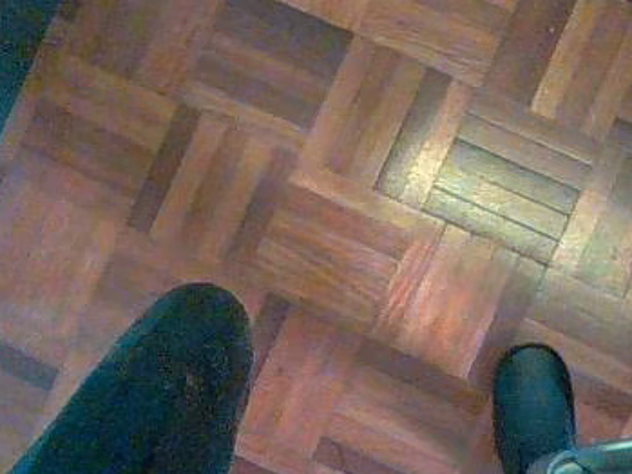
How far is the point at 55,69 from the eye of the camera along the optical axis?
0.740 metres

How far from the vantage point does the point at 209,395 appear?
84 millimetres

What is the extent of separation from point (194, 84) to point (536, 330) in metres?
0.389

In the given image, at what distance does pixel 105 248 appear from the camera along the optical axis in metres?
0.725

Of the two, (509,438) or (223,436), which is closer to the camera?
(223,436)

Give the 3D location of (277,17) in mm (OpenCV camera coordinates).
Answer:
(-32, -202, 706)

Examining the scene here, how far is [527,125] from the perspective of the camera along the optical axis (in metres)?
0.664

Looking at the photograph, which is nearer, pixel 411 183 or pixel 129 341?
pixel 129 341

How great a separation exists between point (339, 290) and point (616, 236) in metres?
0.259

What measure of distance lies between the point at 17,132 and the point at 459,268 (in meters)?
0.432

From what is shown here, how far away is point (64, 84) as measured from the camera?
73.8 cm

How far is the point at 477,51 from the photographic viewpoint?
67.4 centimetres

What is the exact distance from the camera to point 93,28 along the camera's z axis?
28.96 inches

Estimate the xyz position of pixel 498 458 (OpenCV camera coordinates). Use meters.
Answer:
(0.161, 0.196, 0.628)

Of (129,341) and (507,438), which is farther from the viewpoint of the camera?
(507,438)

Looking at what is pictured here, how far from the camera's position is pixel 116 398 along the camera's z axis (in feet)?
0.243

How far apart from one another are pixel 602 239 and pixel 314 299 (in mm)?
271

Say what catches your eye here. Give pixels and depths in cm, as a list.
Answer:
- parquet floor (437, 181): 67.6 cm
